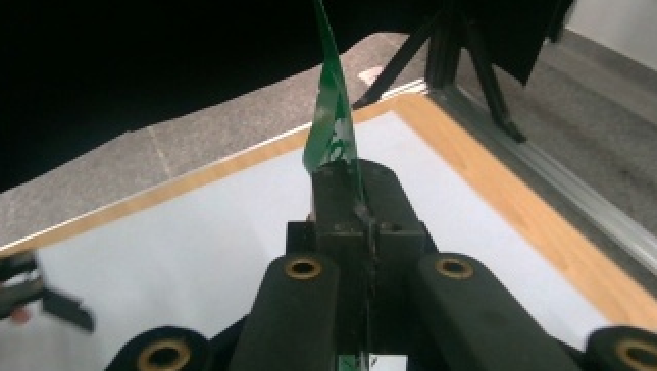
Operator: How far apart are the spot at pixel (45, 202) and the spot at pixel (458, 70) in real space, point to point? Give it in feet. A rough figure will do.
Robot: Around 5 feet
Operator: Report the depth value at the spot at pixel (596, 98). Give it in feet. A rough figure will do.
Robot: Around 5 feet
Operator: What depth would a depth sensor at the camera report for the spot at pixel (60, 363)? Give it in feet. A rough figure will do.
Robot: Around 1 foot
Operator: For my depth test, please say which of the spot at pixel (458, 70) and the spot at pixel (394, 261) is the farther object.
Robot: The spot at pixel (458, 70)
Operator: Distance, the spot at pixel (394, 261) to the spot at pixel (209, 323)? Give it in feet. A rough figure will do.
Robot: Around 1 foot
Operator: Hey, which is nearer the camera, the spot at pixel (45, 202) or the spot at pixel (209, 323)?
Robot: The spot at pixel (209, 323)
